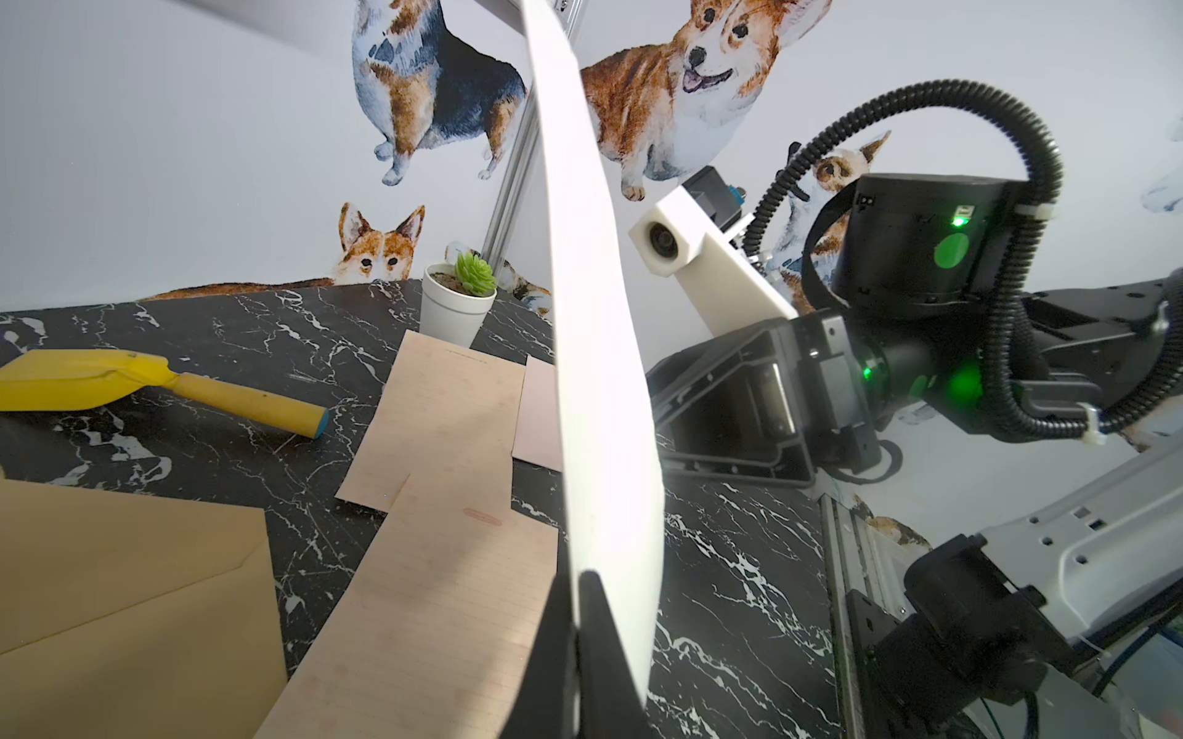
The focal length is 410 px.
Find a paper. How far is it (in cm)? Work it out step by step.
Pixel: (445, 419)
Opposite edges: (375, 414), (511, 456)
Size in the image = sqrt((511 - 375)^2 + (456 - 414)^2) = 142 px
Real size ≈ 13.7 cm
Depth = focal length * real size / size in the image = 410 * 13.7 / 142 = 39.6 cm
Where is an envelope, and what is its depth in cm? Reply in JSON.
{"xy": [142, 645], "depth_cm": 20.8}
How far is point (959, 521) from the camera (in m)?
0.583
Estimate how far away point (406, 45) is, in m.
0.516
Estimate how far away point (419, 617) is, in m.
0.271
